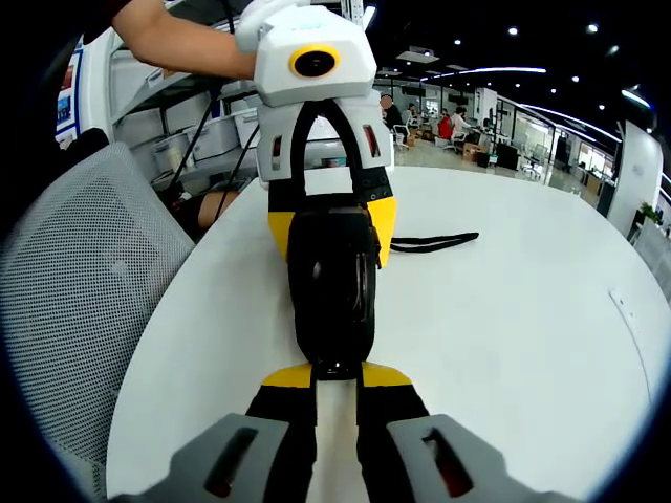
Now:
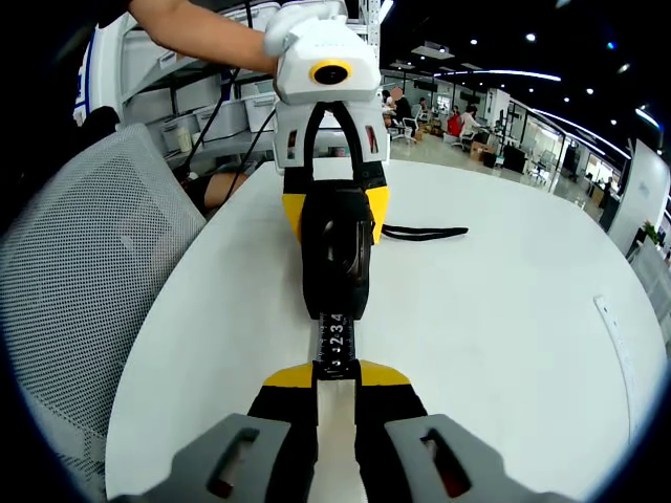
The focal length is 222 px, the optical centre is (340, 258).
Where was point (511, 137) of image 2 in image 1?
[502, 135]
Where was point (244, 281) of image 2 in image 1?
[236, 308]
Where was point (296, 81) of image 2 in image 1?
[274, 75]
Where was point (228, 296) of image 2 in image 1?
[219, 326]
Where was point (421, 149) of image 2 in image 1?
[415, 154]
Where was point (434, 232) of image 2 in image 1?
[443, 240]
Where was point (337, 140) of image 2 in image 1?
[330, 152]
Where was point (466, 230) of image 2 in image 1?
[476, 235]
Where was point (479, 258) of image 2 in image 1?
[492, 263]
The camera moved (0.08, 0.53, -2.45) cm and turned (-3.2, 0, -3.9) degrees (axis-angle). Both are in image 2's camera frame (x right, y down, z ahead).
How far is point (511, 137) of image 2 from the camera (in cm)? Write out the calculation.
Same point in image 1: (502, 135)
Lens distortion: too large to triangulate
Depth ≈ 306.8 cm
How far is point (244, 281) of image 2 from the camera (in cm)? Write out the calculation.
Same point in image 1: (236, 308)
Lens distortion: too large to triangulate
Depth ≈ 19.5 cm
